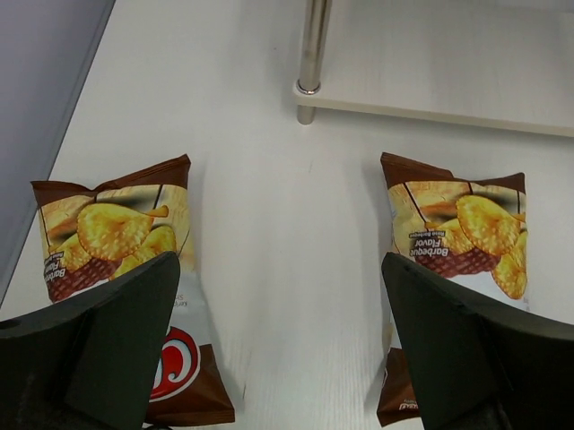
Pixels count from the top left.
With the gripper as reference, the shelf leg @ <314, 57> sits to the right.
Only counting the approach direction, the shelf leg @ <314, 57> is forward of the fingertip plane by 30 cm.
